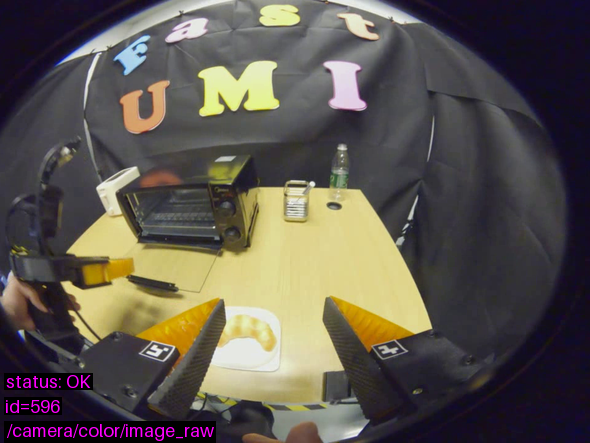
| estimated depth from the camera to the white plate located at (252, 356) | 9.4 inches |
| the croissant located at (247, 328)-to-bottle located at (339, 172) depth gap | 16.1 inches |
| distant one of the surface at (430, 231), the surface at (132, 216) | the surface at (430, 231) |
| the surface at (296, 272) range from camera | 16.8 inches |
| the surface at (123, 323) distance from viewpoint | 9.2 inches |
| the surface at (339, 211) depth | 25.9 inches |
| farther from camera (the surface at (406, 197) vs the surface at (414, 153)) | the surface at (406, 197) |
